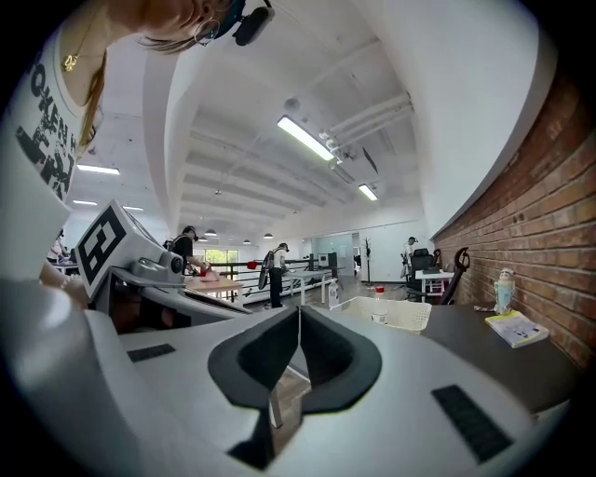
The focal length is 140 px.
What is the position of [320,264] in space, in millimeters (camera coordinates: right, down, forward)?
(721, 937, 4726)

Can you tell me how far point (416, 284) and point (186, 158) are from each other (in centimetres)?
615.0

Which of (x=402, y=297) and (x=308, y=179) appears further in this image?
(x=308, y=179)

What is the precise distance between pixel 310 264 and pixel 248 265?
2640 millimetres

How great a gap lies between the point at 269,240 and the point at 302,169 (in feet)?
11.63

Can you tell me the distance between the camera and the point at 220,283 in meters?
1.82

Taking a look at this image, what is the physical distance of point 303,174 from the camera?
12.855 feet

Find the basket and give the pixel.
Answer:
(386, 314)

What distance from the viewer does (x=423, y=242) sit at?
380.4cm

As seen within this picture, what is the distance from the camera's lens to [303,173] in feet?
12.69

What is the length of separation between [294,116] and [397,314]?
2.65 meters

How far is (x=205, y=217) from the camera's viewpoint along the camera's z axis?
5699 mm

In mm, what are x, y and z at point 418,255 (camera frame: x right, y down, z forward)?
(2800, 445, 2709)

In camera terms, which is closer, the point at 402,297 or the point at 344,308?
the point at 344,308

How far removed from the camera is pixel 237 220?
20.804ft

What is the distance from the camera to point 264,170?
386.0cm

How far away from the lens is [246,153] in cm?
267.1

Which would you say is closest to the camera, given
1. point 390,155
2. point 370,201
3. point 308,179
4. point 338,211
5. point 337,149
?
point 337,149
